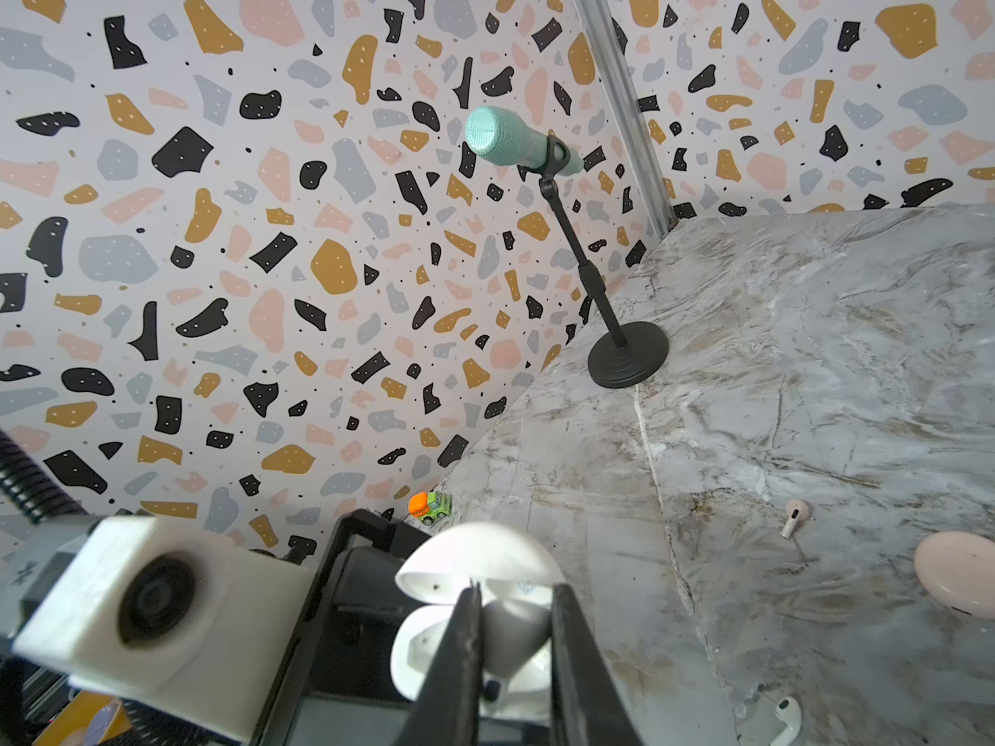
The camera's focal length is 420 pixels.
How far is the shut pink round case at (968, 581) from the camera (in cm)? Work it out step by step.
Physical span: about 4.7 cm
Opposite edges: (958, 610), (986, 538)
Span in pixels = sqrt((986 - 958)^2 + (610 - 538)^2) = 77 px
Distance from the camera = focal length * physical span / span in pixels = 420 * 4.7 / 77 = 25.6 cm
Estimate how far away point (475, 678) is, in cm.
6.7
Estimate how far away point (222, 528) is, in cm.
55.7
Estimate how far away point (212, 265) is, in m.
0.498
